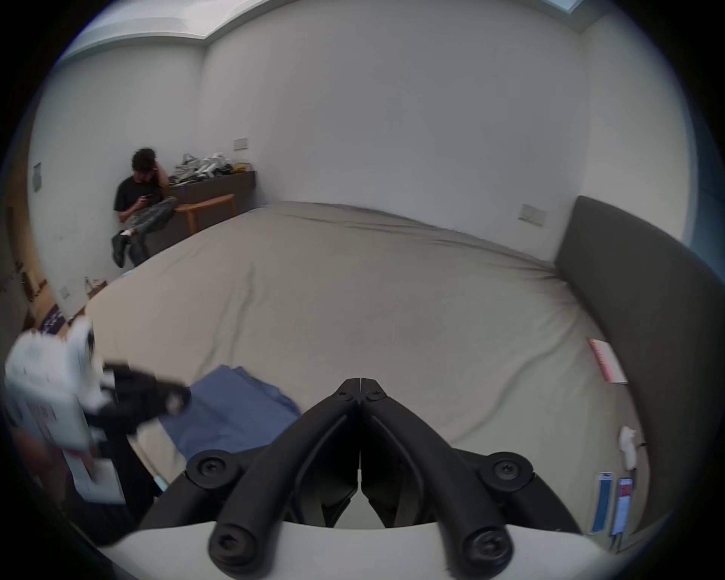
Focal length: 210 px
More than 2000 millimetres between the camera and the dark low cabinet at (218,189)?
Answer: Nope
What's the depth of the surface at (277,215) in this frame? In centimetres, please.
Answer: The surface at (277,215) sits about 115 centimetres away.
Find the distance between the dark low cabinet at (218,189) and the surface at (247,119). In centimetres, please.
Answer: They're about 67 centimetres apart.
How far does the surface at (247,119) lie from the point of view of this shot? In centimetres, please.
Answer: 120 centimetres from the camera.
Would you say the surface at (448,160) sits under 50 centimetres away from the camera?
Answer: Nope
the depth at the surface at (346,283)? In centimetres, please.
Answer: Around 63 centimetres.
